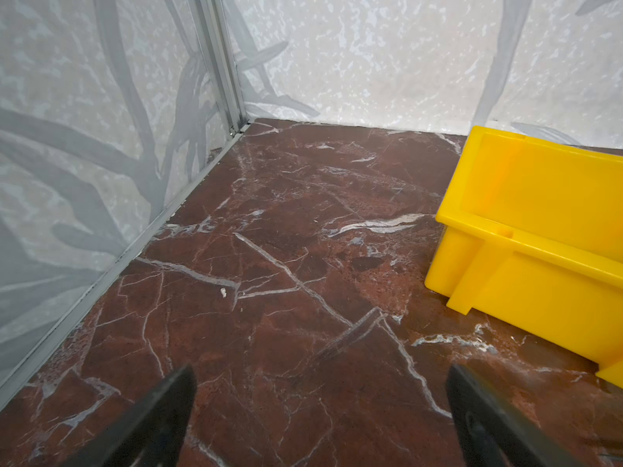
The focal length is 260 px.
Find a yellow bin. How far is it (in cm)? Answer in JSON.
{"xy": [567, 250], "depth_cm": 13.0}
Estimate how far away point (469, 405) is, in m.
0.081
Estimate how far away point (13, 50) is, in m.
0.197
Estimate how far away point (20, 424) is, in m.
0.156
